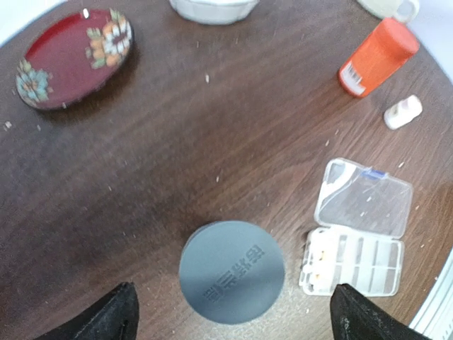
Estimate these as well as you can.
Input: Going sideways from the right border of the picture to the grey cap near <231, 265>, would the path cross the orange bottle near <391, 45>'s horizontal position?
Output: Yes
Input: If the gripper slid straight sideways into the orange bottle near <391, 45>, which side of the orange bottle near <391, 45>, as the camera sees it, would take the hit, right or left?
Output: Left
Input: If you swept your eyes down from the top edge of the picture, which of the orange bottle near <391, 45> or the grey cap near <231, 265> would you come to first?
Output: The orange bottle
